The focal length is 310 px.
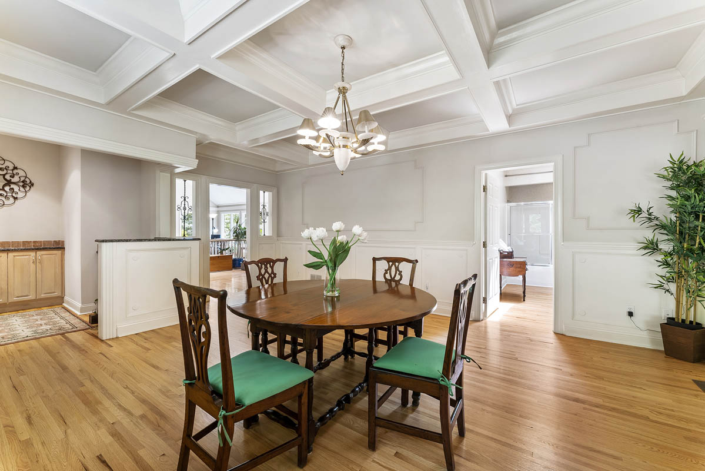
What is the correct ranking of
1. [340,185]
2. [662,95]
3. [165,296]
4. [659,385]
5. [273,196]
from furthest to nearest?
[273,196]
[340,185]
[165,296]
[662,95]
[659,385]

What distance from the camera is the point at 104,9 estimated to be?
182cm

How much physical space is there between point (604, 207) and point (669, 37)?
1588mm

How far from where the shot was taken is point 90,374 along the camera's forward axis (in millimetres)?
2492

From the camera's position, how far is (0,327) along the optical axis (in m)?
3.61

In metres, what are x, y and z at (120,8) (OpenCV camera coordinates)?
(-1.40, -1.37, 1.84)

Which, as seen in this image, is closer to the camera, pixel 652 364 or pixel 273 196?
pixel 652 364

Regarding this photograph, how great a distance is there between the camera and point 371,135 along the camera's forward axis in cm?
238

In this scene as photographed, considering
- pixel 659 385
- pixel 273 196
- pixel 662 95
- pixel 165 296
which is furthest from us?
pixel 273 196

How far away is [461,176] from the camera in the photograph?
423 cm

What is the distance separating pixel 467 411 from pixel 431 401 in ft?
0.79

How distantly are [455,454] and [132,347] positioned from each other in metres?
3.15

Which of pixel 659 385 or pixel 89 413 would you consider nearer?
pixel 89 413

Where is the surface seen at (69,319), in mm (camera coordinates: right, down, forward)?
(-3687, 1090, 3973)

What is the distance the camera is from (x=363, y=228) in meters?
5.27

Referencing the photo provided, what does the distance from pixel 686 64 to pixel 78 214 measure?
684cm

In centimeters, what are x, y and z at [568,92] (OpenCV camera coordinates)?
(227, -150, 320)

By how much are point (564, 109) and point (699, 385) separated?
2.74 m

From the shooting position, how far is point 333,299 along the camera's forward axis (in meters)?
2.11

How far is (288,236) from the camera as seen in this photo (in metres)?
6.29

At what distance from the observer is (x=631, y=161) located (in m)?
3.19

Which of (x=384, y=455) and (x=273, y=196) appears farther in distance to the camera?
(x=273, y=196)

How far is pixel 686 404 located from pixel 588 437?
978 mm
